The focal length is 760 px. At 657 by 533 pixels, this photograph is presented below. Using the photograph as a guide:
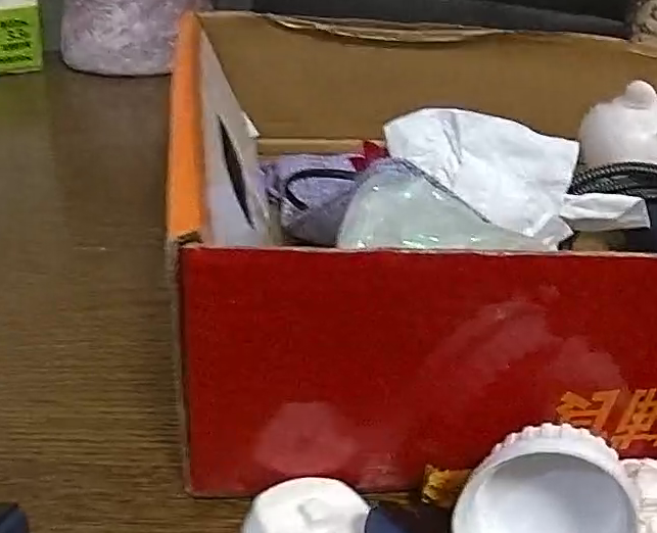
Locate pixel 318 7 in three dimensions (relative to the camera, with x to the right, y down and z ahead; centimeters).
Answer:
(-0.3, -17.0, 48.2)

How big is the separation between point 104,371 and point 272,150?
0.178 metres

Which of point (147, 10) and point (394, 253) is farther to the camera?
point (147, 10)

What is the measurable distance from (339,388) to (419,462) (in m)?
0.033

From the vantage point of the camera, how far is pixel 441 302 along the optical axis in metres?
0.156

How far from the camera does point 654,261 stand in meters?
0.158

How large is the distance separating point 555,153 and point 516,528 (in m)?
0.142

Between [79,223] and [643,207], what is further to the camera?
[79,223]

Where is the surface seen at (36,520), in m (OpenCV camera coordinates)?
(-0.072, 0.063, 0.172)

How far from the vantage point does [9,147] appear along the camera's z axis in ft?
1.261

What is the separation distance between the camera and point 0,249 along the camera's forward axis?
0.288 m

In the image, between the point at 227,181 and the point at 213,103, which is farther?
the point at 213,103

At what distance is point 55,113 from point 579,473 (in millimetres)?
381

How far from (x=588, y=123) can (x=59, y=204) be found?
24.9cm

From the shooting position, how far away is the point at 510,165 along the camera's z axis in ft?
0.841

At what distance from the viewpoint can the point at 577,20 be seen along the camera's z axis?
0.494 meters

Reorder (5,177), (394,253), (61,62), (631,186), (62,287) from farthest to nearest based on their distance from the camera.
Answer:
(61,62) → (5,177) → (631,186) → (62,287) → (394,253)

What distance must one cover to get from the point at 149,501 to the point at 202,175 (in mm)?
83

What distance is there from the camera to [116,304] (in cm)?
25.9

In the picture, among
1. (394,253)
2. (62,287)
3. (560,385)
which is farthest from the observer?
(62,287)

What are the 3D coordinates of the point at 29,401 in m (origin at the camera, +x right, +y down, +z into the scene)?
(-0.088, 0.040, 0.211)

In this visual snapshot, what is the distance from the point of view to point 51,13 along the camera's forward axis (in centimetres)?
53.1

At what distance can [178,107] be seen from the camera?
0.213 metres
